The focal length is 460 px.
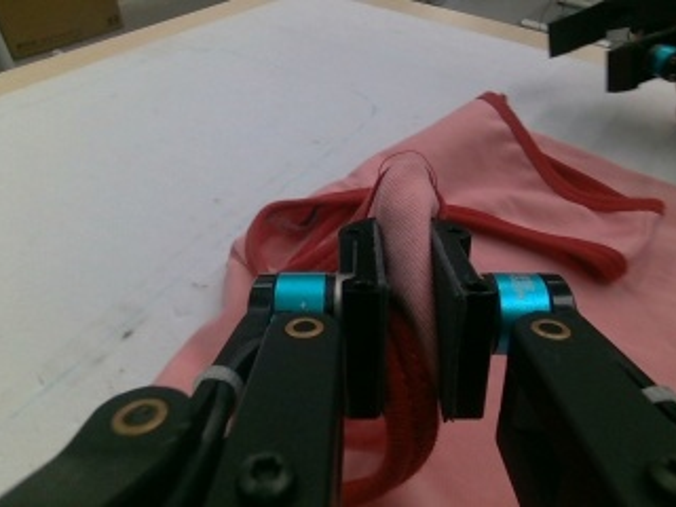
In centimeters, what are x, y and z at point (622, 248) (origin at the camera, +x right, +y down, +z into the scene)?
(12.7, -0.2, 19.7)

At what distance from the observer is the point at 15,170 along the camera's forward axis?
24.8cm

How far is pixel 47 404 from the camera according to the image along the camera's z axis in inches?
6.07

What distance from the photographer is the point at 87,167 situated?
252mm

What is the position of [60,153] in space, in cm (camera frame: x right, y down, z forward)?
(-15.5, -5.6, 26.2)

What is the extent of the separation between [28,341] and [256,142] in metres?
0.163

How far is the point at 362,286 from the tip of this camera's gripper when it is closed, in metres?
0.035

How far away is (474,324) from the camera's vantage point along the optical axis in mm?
77

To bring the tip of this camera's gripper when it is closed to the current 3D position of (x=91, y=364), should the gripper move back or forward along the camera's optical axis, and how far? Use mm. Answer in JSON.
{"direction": "forward", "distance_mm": 53}

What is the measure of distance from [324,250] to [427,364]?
4.16 inches

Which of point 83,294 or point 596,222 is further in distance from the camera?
point 596,222

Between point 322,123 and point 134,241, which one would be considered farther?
point 322,123

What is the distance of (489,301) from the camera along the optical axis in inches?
3.02

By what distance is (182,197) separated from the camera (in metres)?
0.239

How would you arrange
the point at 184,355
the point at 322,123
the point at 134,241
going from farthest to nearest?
the point at 322,123 → the point at 134,241 → the point at 184,355

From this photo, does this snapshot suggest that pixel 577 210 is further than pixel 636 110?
No

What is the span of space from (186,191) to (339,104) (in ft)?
0.454

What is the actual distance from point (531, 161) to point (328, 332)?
211 mm

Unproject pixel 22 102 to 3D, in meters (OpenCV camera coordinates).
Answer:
(-0.202, -0.097, 0.302)

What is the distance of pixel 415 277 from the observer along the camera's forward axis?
3.61 inches

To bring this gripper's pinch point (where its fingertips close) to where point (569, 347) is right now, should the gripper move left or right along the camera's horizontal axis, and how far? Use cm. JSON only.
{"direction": "right", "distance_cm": 2.0}

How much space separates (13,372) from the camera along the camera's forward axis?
0.532 feet

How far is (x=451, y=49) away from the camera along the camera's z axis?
0.429 m

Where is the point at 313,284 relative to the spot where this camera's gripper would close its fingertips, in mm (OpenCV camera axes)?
(-19, -2, -26)

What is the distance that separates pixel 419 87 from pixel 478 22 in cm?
20.7

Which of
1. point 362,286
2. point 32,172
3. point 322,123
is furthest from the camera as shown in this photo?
point 322,123

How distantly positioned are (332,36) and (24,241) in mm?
330
